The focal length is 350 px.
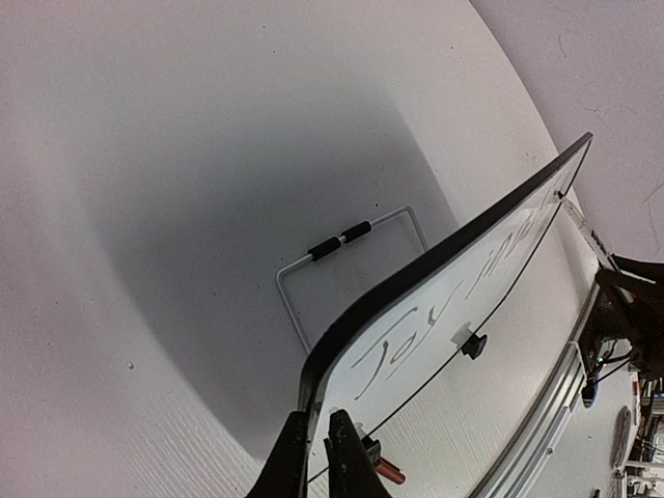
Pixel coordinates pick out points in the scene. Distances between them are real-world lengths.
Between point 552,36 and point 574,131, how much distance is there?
0.642 ft

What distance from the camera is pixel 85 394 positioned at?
0.182 meters

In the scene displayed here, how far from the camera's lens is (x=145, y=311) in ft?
0.705

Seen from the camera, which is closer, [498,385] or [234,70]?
[234,70]

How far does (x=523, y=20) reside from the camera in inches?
21.10

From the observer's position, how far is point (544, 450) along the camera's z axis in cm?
37.3

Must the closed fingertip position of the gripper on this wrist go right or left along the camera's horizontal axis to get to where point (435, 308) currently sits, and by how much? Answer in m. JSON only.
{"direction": "right", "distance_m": 0.038}

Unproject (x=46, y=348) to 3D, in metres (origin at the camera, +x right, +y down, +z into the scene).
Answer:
(-0.182, 0.069, 0.176)

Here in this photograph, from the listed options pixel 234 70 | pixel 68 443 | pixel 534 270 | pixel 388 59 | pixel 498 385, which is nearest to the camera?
pixel 68 443

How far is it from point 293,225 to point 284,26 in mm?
220

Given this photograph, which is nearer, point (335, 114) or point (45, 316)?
point (45, 316)

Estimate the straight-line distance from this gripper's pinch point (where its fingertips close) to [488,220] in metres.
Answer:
0.081

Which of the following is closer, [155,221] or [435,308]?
[435,308]

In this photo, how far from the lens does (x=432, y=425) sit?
305mm

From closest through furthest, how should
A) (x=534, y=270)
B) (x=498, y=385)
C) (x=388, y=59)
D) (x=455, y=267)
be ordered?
1. (x=455, y=267)
2. (x=498, y=385)
3. (x=388, y=59)
4. (x=534, y=270)

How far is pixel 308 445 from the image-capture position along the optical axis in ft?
0.272

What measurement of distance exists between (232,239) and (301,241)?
0.056 metres

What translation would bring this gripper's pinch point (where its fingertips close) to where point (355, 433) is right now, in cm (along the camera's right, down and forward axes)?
(0.8, -0.5, -1.5)

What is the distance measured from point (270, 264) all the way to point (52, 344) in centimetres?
17.1

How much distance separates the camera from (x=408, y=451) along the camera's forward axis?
28.6 cm

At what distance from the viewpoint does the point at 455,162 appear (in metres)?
0.402

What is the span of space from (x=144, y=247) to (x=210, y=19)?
230mm

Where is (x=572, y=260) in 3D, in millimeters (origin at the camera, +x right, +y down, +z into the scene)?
(445, 33, 523)

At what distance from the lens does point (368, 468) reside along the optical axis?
0.064 m

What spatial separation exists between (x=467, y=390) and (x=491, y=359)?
54mm

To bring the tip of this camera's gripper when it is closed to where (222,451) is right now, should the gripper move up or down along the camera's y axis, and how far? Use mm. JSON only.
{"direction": "down", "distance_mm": 98}

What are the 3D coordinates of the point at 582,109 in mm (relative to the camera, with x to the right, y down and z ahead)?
(513, -263, 533)
